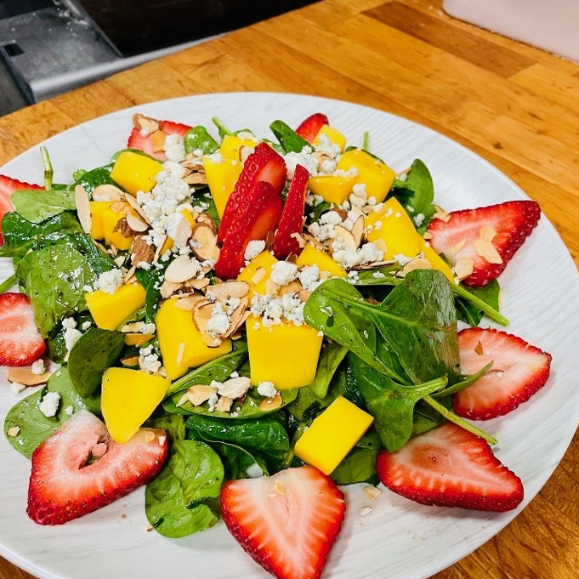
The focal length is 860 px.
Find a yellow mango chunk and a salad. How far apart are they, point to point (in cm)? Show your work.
Yellow mango chunk: at (401, 236), depth ≈ 31.7 cm
Salad: at (249, 334), depth ≈ 28.4 cm
Gap in the image plane ≈ 6.5 cm
Depth gap = 31.7 − 28.4 = 3.3 cm
Distance = √(gap in the image plane² + depth gap²) = √(6.5² + 3.3²) = 7.3 cm
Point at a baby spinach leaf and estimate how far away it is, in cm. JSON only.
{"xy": [185, 491], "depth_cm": 26.8}
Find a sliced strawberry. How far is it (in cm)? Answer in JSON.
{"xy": [451, 471], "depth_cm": 26.9}
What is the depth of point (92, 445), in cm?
28.0
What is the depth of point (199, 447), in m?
0.280
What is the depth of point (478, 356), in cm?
30.6
